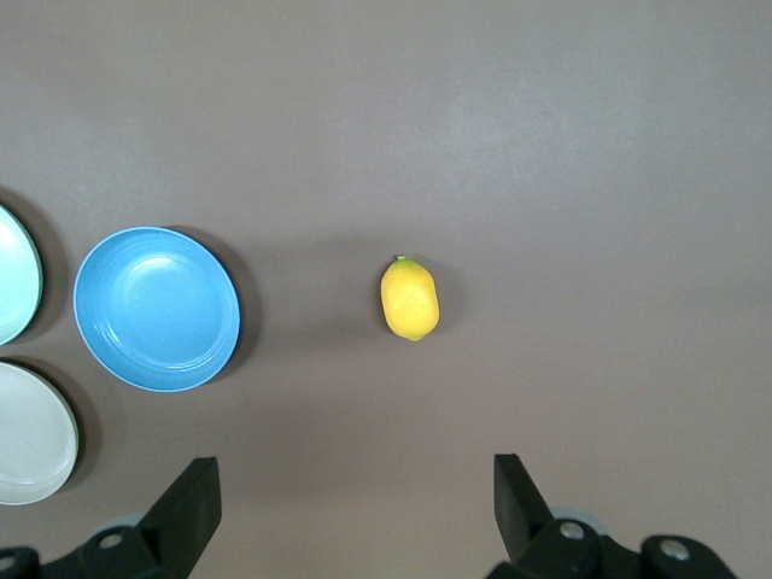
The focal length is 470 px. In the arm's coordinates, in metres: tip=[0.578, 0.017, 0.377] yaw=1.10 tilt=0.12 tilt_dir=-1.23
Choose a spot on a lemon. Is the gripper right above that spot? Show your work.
Lemon: at (408, 294)
Going straight down, the gripper lands at: (401, 285)
Error right in the image: about 0.006 m
Error up in the image: about -0.008 m
Image right, in the arm's axes = (cos(yaw), sin(yaw)) = (cos(1.10), sin(1.10)) = (0.454, 0.891)
Image up, in the arm's axes = (-sin(yaw), cos(yaw)) = (-0.891, 0.454)
Move = error right * image right + error up * image up = 0.006 * (0.454, 0.891) + (-0.008) * (-0.891, 0.454) = (0.010, 0.002) m
Goal = tip + move = (0.578, 0.017) + (0.010, 0.002) = (0.588, 0.019) m
Length of the move = sqrt(0.010^2 + 0.002^2) = 0.010 m
Lined up (within 0.02 m)? 0.010 < 0.02, so yes
